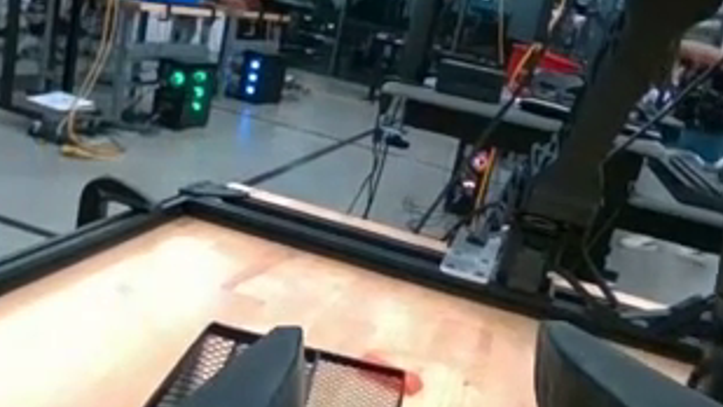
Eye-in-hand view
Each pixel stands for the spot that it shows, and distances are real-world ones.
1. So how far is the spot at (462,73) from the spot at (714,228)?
The real-world distance between the spot at (462,73) and the spot at (714,228) is approximately 0.46 metres.
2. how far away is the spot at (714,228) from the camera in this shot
Looking through the camera, the spot at (714,228) is about 1.15 metres away.
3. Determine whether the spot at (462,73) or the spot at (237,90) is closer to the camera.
In the depth comparison of the spot at (462,73) and the spot at (237,90), the closer one is the spot at (462,73).
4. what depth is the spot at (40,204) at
The distance from the camera to the spot at (40,204) is 3.15 metres.
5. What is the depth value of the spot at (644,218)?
The distance from the camera to the spot at (644,218) is 1.19 metres.
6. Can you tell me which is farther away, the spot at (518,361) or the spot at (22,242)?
In this photo, of the spot at (518,361) and the spot at (22,242), the more distant one is the spot at (22,242).
